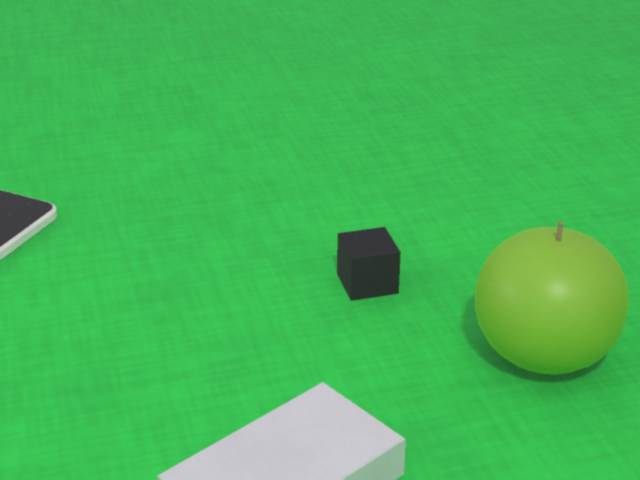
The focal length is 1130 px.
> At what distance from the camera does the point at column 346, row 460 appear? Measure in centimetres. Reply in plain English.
About 50.3 centimetres.
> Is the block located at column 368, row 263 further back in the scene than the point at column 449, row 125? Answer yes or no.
no
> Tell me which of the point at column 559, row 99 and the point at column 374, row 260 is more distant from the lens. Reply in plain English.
the point at column 559, row 99
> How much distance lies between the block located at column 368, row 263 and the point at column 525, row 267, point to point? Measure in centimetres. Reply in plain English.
Around 11.0 centimetres, point to point.
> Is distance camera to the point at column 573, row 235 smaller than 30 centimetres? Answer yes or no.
no
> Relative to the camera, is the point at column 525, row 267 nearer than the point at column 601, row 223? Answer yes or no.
yes
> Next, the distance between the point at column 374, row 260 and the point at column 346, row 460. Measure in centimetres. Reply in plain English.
Roughly 16.4 centimetres.
